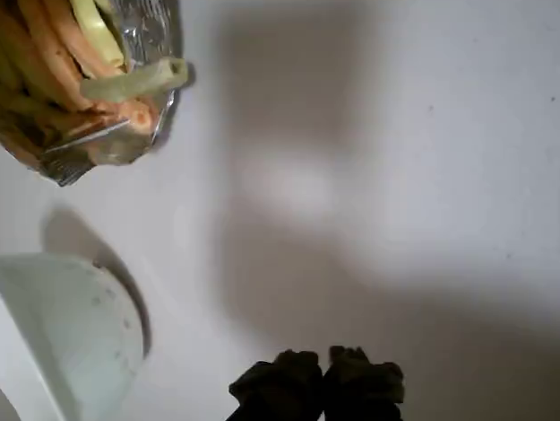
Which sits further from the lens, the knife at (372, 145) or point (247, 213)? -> Can't see any knife
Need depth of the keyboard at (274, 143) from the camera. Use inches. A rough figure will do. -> Not in frame
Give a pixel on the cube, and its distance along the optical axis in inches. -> Not in this picture
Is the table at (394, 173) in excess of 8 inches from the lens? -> Nope
